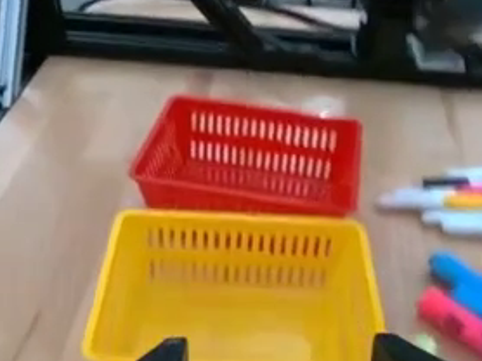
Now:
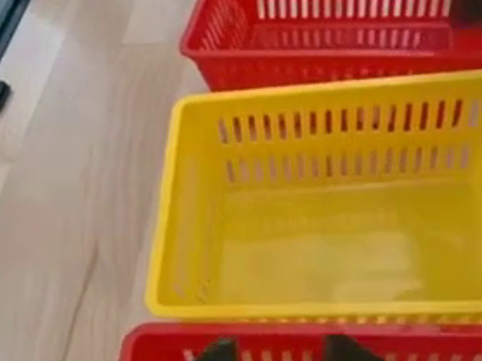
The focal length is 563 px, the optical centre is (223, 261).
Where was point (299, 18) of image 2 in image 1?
[220, 162]
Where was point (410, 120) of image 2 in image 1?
[284, 247]
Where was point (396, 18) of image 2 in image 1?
[290, 174]
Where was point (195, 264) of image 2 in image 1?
[117, 330]
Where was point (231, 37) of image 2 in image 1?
[167, 168]
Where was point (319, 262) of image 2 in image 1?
[211, 343]
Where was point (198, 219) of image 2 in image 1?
[124, 298]
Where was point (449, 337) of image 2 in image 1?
out of view
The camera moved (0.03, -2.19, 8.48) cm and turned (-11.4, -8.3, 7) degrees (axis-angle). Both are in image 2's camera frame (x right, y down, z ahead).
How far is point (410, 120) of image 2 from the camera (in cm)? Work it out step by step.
In image 1: (284, 247)
Lens distortion: small
Corrected for the turn = (284, 247) rotated by (11.4, 8.3, -7) degrees = (362, 118)
Disparity in x = 362 - 410 = -48 px
Pixels from centre = 362 - 223 = 139 px
Depth = (focal length * move right - pixels from centre * move ahead) / disparity = (563 * 0.03 - 139 * 8.48) / (-48) = (16.89 - 1178.72) / (-48) = -1161.83 / (-48) = 24.2 cm
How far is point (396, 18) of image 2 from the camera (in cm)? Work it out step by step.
In image 1: (290, 174)
Lens distortion: small
Corrected for the turn = (290, 174) rotated by (11.4, 8.3, -7) degrees = (362, 36)
Disparity in x = 362 - 396 = -34 px
Pixels from centre = 362 - 223 = 139 px
Depth = (focal length * move right - pixels from centre * move ahead) / disparity = (563 * 0.03 - 139 * 8.48) / (-34) = (16.89 - 1178.72) / (-34) = -1161.83 / (-34) = 34.2 cm
